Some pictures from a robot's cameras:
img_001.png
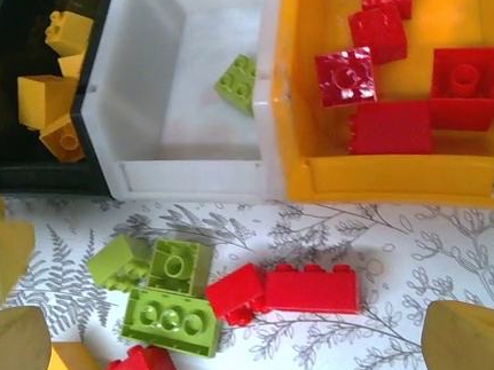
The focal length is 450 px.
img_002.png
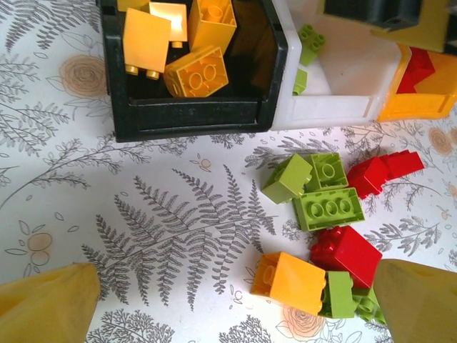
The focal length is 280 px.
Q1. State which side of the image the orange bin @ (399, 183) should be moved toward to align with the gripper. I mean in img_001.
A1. left

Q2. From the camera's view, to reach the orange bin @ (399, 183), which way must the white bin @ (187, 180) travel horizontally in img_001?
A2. right

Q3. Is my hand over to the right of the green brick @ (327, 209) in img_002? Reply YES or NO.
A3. NO

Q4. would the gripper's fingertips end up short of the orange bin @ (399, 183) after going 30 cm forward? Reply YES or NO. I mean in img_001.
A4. NO

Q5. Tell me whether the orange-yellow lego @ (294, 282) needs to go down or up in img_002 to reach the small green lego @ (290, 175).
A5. up

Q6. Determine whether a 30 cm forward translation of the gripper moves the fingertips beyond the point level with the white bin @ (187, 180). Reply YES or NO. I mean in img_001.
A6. YES

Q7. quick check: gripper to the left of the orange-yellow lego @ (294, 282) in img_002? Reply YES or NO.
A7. YES

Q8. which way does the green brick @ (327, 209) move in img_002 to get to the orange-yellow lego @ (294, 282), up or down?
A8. down

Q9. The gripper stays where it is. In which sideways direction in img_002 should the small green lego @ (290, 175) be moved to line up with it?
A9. left

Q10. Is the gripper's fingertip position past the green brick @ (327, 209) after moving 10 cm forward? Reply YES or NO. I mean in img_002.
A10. NO

